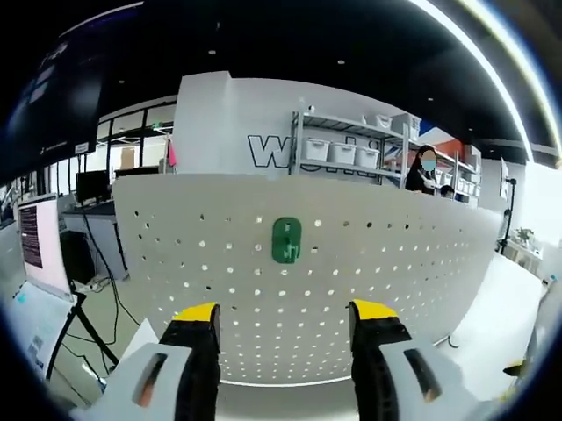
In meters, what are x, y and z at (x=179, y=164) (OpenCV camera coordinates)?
(-1.466, -0.753, 2.278)

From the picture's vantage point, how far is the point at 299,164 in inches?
80.00

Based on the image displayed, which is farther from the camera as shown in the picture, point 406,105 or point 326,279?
point 406,105

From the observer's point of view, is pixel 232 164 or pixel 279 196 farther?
pixel 232 164

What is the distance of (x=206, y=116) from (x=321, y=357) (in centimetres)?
278.8

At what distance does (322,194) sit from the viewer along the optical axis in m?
0.154

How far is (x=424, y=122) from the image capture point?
2545mm

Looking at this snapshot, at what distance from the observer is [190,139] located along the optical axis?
222.5 cm

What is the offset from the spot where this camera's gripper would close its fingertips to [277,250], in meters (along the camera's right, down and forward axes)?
(-0.002, -0.021, 0.041)

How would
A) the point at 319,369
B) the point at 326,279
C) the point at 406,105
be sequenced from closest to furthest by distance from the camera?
the point at 326,279 < the point at 319,369 < the point at 406,105

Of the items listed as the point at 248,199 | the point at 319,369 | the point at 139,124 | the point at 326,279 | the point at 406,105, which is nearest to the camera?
the point at 248,199

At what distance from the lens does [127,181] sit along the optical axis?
139 millimetres

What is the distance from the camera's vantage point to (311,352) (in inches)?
8.43

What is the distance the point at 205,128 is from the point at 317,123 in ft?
5.072

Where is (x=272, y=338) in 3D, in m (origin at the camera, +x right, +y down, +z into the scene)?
(-0.013, 0.155, 0.200)

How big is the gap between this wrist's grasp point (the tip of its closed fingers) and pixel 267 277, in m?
0.051

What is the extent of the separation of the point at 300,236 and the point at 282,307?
85mm

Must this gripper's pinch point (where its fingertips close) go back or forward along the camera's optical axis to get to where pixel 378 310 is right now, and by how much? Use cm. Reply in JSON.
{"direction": "back", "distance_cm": 3.6}

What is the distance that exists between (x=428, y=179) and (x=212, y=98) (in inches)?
110.69

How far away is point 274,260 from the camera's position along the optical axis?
168mm

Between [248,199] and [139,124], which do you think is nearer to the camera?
[248,199]

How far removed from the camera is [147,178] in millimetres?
140

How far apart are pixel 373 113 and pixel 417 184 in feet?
5.889

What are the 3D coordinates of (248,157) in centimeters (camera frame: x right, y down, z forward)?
(-49.1, -85.2, 251.6)

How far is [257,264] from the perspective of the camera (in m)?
0.169

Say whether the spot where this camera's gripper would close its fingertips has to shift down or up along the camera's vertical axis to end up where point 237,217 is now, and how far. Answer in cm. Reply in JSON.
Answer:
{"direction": "up", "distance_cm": 5.0}

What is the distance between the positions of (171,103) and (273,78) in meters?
1.975
